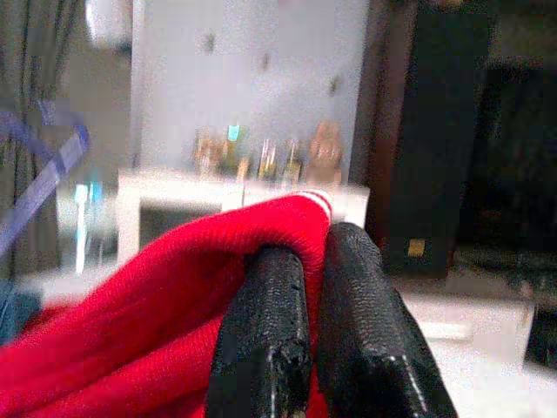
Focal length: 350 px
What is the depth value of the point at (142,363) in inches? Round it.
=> The estimated depth of the point at (142,363) from the camera is 4 in.
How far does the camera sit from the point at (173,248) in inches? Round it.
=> The range from the camera to the point at (173,248) is 3 in.
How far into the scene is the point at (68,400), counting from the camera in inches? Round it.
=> The z-distance from the camera to the point at (68,400) is 4 in.
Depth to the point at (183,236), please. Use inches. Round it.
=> The distance between the lens and the point at (183,236) is 3 in.
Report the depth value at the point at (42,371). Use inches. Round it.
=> Measured from the camera, the point at (42,371) is 4 in away.
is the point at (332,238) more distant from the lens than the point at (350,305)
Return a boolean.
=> True
